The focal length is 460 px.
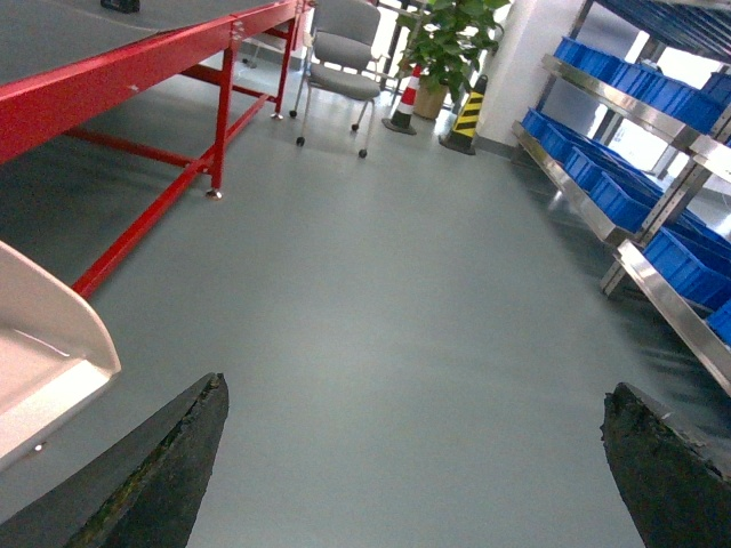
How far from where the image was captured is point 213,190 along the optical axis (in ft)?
7.17

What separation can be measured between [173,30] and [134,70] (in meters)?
0.34

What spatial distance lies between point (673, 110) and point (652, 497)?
2.68 m

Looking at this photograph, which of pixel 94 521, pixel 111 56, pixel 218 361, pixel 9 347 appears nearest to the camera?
pixel 94 521

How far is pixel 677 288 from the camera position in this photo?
1.94 metres

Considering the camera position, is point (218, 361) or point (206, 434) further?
point (218, 361)

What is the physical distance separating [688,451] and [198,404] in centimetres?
8.6

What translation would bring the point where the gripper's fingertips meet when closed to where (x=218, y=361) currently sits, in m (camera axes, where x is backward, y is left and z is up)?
(-1.326, 0.495, -0.225)

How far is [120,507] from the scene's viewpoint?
65 millimetres

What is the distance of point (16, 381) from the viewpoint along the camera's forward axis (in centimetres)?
20.7

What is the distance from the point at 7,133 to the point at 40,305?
0.73m

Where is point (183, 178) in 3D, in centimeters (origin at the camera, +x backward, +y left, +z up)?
(-196.6, 82.4, 45.1)

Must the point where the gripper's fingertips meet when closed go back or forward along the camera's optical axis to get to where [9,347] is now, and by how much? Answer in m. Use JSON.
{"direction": "forward", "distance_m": 0.120}

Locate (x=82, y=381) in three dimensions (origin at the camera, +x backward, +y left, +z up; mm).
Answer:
(-214, 137, -47)

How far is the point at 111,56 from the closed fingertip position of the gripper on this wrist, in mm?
1224

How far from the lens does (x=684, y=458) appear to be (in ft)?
0.25

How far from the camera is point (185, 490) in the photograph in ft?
0.27

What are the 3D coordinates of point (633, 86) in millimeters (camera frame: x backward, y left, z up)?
(-2530, -1450, 1100)

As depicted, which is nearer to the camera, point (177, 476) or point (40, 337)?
point (177, 476)

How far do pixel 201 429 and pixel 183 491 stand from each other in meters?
0.01

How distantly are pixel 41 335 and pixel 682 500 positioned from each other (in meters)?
0.27

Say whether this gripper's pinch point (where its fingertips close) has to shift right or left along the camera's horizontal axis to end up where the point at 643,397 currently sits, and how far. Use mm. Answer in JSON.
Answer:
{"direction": "right", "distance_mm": 44}

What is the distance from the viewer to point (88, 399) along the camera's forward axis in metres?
0.22

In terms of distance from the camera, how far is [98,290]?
4.975 feet

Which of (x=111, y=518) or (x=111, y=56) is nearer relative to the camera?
(x=111, y=518)

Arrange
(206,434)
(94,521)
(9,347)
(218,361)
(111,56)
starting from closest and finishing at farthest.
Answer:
(94,521) < (206,434) < (9,347) < (111,56) < (218,361)

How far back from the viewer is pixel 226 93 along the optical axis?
6.291ft
